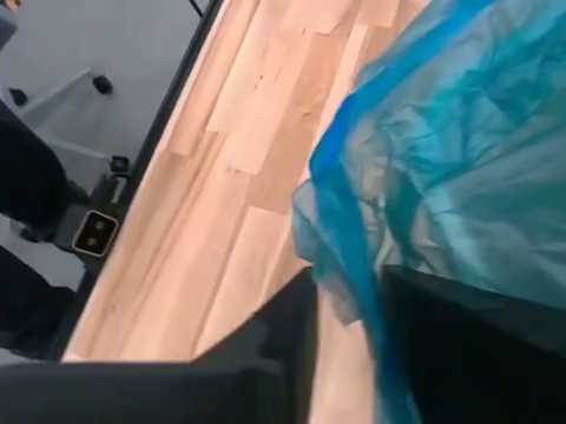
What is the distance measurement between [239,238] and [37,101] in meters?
1.425

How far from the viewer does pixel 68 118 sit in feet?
5.146

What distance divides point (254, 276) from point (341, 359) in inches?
4.62

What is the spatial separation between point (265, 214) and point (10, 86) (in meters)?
1.819

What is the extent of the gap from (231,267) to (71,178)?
1.273m

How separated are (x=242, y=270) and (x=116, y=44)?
158.9 cm

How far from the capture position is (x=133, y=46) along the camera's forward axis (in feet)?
5.262

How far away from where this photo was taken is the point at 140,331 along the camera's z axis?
403 mm

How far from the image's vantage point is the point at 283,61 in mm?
461

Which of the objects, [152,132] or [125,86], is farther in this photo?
[125,86]

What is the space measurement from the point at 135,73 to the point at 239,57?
49.11 inches

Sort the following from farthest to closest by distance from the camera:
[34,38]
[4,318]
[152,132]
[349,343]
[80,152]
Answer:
1. [34,38]
2. [80,152]
3. [4,318]
4. [152,132]
5. [349,343]

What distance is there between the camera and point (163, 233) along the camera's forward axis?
1.416ft

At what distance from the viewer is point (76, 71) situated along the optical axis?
5.396ft

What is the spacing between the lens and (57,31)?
175.8cm

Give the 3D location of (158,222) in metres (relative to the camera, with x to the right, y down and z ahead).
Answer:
(-0.138, 0.011, 0.438)

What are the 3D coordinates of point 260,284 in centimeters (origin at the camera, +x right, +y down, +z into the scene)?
(-2.2, 7.3, 38.6)

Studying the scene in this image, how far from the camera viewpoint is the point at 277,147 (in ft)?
1.403

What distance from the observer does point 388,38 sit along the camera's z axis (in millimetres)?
433

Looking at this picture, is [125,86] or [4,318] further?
[125,86]

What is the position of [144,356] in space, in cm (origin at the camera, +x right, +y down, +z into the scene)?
(-13.8, 14.5, 39.4)

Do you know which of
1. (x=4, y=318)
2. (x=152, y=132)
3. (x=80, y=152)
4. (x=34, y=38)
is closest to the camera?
(x=152, y=132)

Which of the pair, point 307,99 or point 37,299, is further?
point 37,299
